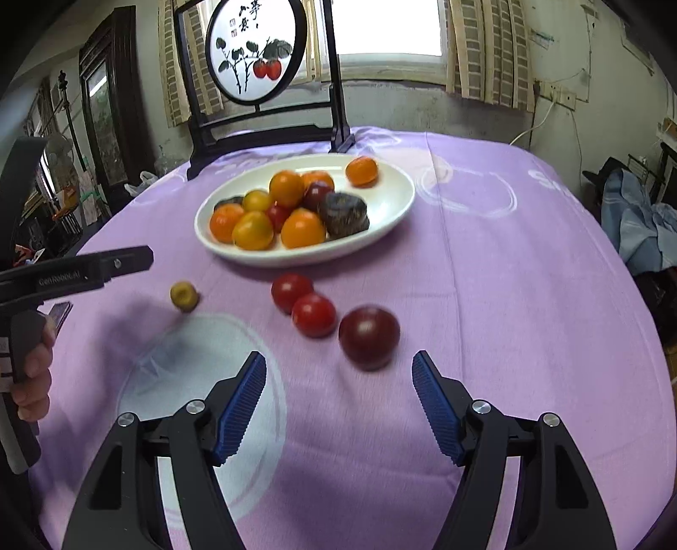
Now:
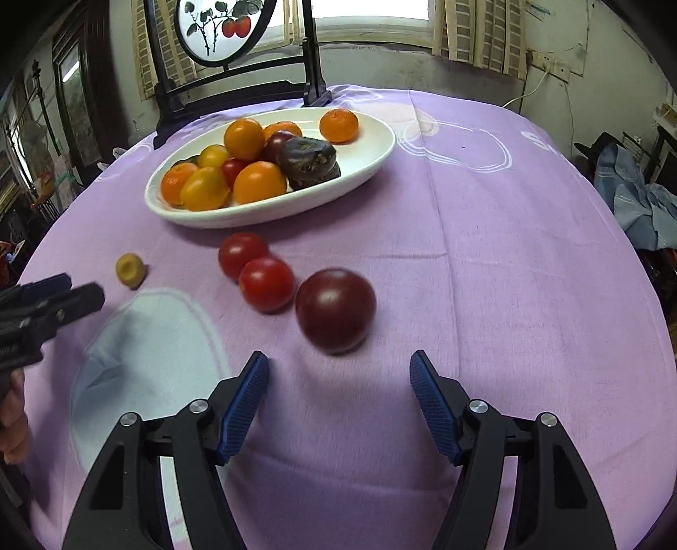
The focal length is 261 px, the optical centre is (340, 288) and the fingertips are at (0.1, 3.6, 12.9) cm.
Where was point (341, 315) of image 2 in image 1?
[374, 341]
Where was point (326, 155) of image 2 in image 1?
[359, 211]
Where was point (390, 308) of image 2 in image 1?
[410, 336]
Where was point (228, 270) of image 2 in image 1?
[280, 303]
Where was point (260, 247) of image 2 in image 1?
[307, 286]
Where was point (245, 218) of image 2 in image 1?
[291, 260]
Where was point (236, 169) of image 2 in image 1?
[281, 216]
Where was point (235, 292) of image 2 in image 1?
[285, 321]
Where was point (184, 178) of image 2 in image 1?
[233, 219]
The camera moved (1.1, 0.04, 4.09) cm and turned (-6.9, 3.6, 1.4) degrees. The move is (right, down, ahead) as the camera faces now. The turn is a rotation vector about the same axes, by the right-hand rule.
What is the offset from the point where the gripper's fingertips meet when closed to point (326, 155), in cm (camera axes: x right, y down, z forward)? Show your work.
Same point in image 1: (359, 211)
Lens distortion: too large to triangulate
Depth: about 16.3 cm
Right of the camera: about -0.9 cm
Down from the camera: about -9.1 cm
Offset = (right, down, depth) - fingertips = (-0.9, -9.1, 16.3) - (0.1, 3.6, 12.9) = (-1.0, -12.7, 3.4) cm
Is that point where the fingertips would close? no
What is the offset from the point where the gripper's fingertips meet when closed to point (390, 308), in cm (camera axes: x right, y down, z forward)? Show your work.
Same point in image 1: (410, 336)
Lens distortion: small
With the camera's turn undone = (410, 336) rotated by (6.9, -3.6, -1.4) degrees = (393, 302)
Shift in y = 302 - 308 = -6 px, too small to triangulate
Depth: about 14.2 cm
Right of the camera = (x - centre x) * depth / focal length = (390 - 340) * 14.2 / 261 = 2.7 cm
Down from the camera = (y - centre y) * depth / focal length = (308 - 288) * 14.2 / 261 = 1.1 cm
Offset = (right, down, depth) - fingertips = (2.7, 1.1, 14.2) - (0.1, 3.6, 12.9) = (2.6, -2.5, 1.3) cm
Is that point where the fingertips would close? no
